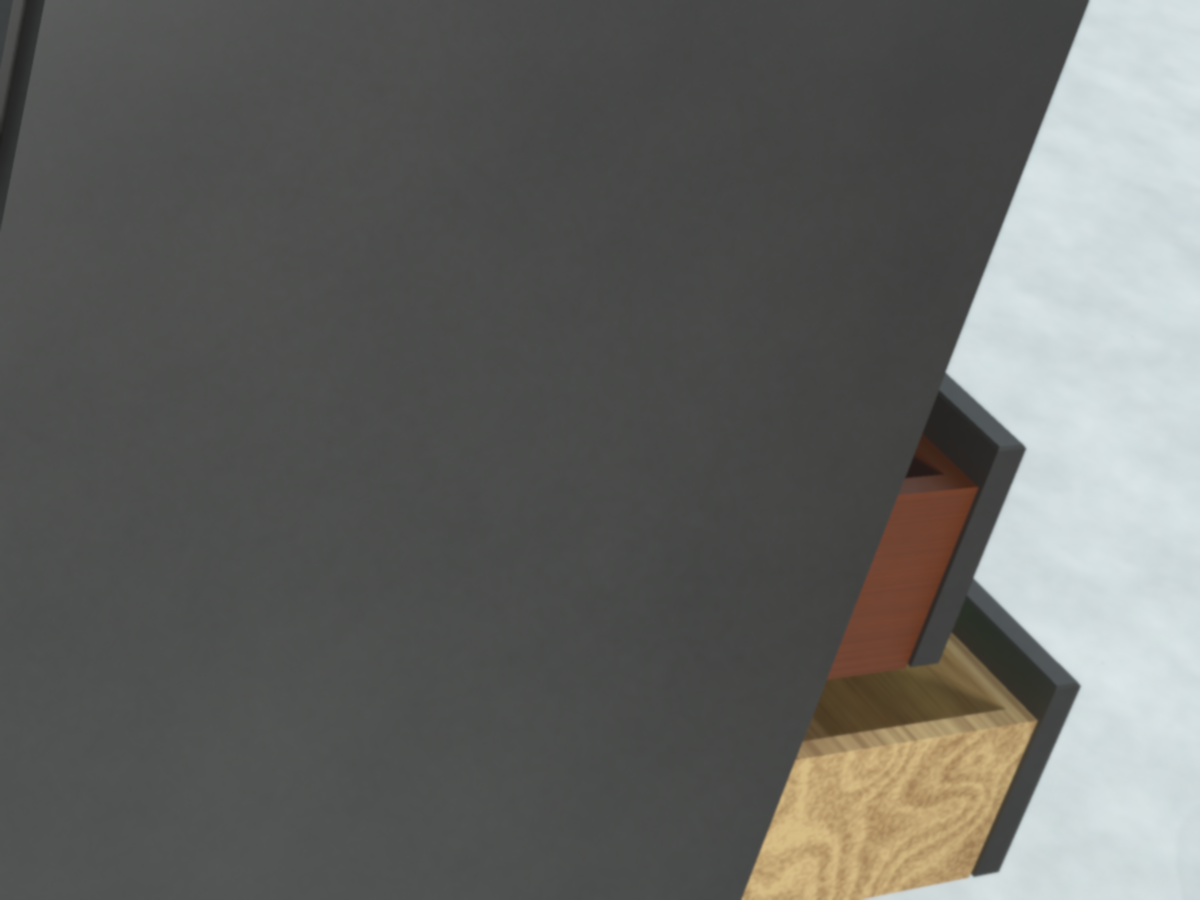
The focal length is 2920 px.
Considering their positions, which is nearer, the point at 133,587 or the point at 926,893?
the point at 133,587

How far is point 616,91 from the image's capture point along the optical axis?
710mm

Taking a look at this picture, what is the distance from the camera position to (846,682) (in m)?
1.08

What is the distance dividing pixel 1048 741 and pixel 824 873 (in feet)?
0.30

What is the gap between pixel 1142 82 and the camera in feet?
7.06

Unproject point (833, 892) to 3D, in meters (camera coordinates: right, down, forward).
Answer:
(0.080, 0.152, 1.005)

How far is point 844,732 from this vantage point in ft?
3.56

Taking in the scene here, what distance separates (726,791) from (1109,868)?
17.28 inches

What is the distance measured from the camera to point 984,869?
1043mm

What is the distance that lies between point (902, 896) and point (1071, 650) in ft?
0.82

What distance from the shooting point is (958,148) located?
0.79 m

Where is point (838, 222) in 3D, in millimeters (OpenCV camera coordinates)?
(63, -61, 777)

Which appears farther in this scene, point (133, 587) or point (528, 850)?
point (528, 850)

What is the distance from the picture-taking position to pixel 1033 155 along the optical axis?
1.97 m

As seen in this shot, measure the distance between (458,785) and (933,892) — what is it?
1.492ft

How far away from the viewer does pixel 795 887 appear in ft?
3.25

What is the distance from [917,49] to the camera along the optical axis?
0.76m

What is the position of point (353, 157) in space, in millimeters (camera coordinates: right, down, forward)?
(-57, -68, 680)

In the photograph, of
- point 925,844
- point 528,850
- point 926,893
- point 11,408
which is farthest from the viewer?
point 926,893

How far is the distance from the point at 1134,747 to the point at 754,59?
72.3 centimetres

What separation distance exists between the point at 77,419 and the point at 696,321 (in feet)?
0.57

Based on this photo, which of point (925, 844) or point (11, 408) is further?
point (925, 844)

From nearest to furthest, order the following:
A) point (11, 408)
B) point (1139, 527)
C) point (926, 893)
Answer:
point (11, 408), point (926, 893), point (1139, 527)
